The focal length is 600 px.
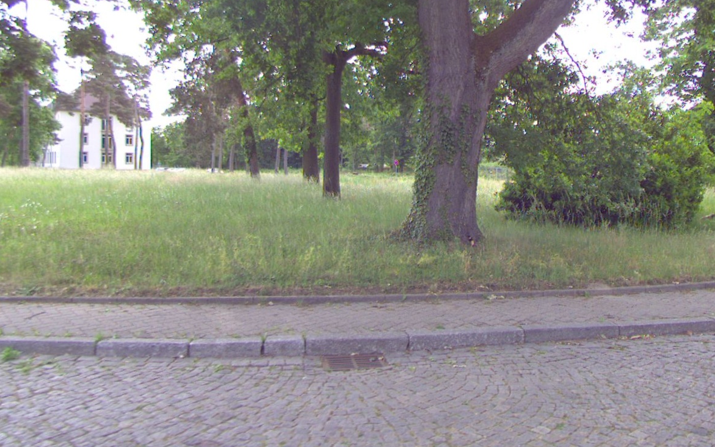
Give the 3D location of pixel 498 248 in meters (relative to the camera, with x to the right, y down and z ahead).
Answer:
(2.25, 0.38, 9.51)

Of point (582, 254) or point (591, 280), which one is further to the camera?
point (582, 254)

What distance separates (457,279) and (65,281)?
4.79 meters

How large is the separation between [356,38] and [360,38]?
63 millimetres

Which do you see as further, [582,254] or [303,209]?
[303,209]

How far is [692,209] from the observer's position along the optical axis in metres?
16.1

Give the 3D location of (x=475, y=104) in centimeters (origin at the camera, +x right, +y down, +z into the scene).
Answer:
(195, -189, 974)

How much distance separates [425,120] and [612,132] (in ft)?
14.7

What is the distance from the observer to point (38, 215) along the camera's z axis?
13346 mm

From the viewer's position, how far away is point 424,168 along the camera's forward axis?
10.0 metres

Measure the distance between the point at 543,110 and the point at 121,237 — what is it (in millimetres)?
8597

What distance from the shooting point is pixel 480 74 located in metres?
9.54

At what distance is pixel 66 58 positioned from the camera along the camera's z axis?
21.4 ft

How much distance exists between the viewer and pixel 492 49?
948 centimetres

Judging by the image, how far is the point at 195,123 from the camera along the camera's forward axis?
34275mm

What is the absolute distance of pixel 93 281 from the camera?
7314 millimetres

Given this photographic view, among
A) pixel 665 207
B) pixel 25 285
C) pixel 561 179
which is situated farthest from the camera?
pixel 665 207

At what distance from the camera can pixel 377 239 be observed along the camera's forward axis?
34.2 feet

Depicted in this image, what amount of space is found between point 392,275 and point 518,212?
9438 millimetres

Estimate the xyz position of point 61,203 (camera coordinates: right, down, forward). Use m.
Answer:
(-7.71, -0.52, 16.08)

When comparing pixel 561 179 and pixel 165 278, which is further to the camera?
pixel 561 179

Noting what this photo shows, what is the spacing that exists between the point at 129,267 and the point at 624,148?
8851 millimetres

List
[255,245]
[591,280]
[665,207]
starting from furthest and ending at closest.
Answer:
[665,207], [255,245], [591,280]
